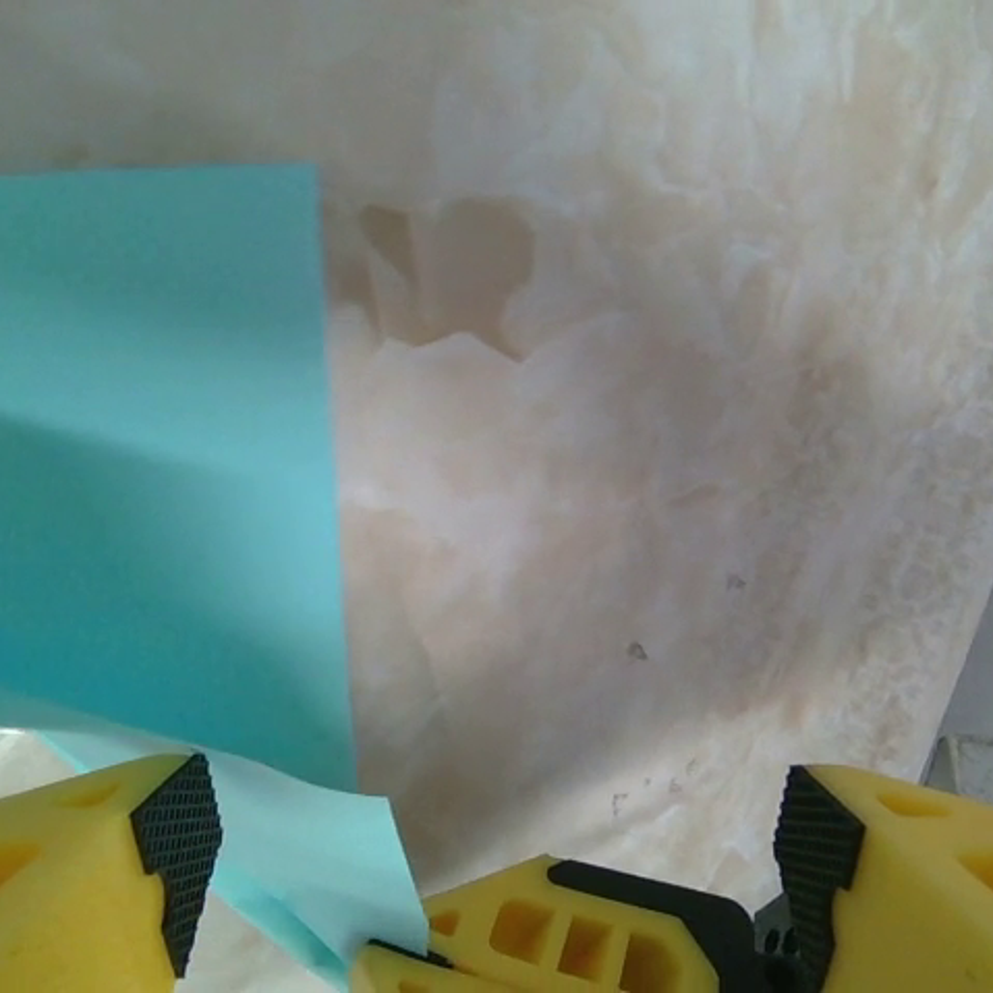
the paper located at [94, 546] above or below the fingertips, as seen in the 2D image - Above
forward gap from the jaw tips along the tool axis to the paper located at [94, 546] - 2.6 cm
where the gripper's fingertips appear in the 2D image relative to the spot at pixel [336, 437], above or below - Below
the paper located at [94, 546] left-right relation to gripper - Left
